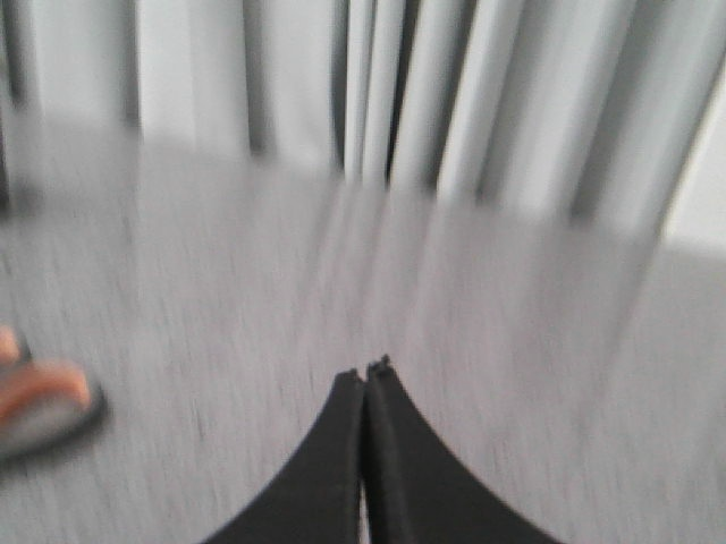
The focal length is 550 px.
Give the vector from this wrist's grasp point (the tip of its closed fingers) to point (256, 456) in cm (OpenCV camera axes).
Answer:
(-4.6, 4.9, 11.4)

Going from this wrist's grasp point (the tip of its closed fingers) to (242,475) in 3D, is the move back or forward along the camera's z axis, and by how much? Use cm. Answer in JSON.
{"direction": "forward", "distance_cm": 10.3}

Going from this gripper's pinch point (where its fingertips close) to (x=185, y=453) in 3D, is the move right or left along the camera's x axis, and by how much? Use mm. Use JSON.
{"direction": "left", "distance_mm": 74}

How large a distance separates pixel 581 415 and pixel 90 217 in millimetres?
371

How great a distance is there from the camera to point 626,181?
66.5 cm

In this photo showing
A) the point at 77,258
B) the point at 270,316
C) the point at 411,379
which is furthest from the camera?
the point at 77,258

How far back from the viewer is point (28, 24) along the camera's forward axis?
63.8 centimetres

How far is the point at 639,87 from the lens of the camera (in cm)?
63.1

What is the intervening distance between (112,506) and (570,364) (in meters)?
0.265

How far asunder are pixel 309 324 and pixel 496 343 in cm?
12.0

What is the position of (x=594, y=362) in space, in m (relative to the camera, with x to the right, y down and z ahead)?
(0.146, 0.065, 0.358)

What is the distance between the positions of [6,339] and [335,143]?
48.4 cm

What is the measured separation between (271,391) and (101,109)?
20.80 inches

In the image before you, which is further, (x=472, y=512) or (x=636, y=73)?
(x=636, y=73)

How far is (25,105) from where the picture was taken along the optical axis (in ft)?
2.222

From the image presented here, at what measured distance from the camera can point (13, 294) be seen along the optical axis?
312mm

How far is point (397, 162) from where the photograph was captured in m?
0.684

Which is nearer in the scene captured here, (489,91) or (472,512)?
(472,512)

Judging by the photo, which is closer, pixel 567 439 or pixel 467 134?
pixel 567 439

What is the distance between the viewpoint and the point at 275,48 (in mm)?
653

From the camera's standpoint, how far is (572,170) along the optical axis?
0.667 meters

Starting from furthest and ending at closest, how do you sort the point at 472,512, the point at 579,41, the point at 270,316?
1. the point at 579,41
2. the point at 270,316
3. the point at 472,512

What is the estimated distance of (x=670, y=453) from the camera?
0.282 metres

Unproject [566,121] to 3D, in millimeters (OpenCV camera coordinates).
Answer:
(227, -158, 636)

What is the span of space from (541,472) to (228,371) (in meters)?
0.156

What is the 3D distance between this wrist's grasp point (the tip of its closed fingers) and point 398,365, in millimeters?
198

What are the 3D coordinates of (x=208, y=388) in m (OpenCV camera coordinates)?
(-0.076, 0.061, 0.266)
